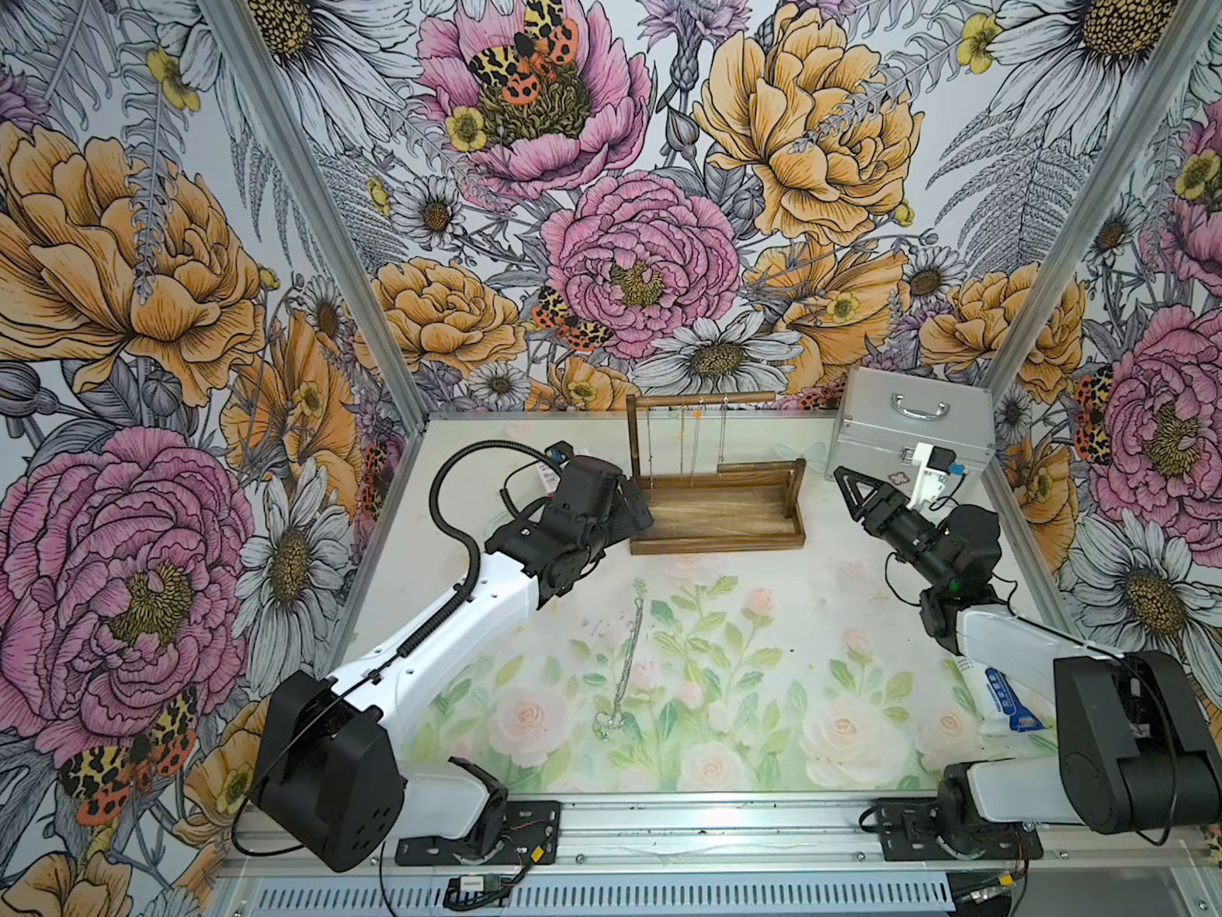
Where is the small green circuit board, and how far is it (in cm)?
(462, 889), 73.1 cm
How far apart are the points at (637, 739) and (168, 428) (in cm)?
68.7
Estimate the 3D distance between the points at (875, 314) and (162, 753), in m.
1.196
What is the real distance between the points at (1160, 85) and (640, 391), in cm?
91.9
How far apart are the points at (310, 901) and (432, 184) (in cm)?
98.3
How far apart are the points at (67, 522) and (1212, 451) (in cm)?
125.4
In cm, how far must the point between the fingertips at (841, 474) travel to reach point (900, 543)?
13.2
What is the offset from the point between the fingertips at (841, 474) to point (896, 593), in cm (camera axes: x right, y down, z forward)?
5.4, 15.6, -6.5
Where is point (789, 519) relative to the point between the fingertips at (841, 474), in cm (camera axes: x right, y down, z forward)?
-3.3, 8.4, 22.0
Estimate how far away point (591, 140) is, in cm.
86.5
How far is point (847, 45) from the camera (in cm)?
78.0
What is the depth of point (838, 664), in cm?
90.5
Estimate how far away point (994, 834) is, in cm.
69.1
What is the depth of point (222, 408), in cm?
73.9
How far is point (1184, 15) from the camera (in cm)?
73.8
